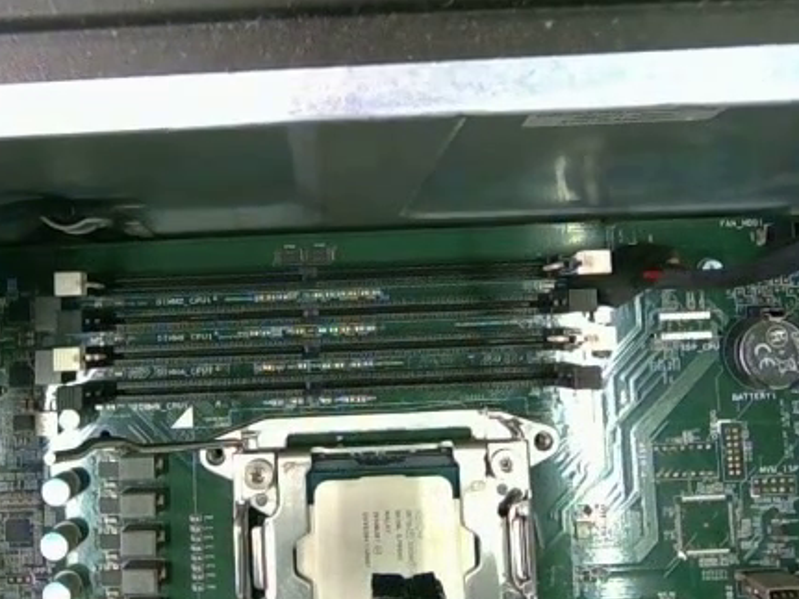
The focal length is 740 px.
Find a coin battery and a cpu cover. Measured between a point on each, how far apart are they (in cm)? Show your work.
Coin battery: pixel (770, 353), depth: about 20.6 cm
Cpu cover: pixel (390, 535), depth: about 20.1 cm
Gap in the image plane: about 11.9 cm
Depth gap = 20.6 - 20.1 = 0.5 cm
Straight-line distance = sqrt(gap in the image plane^2 + depth gap^2) = sqrt(11.9^2 + 0.5^2) = 11.9 cm
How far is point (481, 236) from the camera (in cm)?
21.4
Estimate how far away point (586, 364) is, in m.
0.21
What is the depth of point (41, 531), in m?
0.21
